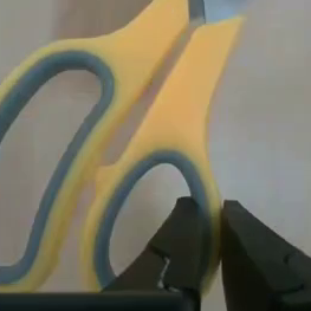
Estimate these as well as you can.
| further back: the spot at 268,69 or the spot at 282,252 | the spot at 268,69 |
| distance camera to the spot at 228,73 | 15.8cm |
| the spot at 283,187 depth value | 15.5cm |
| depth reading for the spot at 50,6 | 15.1cm |
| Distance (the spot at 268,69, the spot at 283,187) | 5.0cm |
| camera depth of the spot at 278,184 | 15.5cm |
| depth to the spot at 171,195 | 14.8cm |
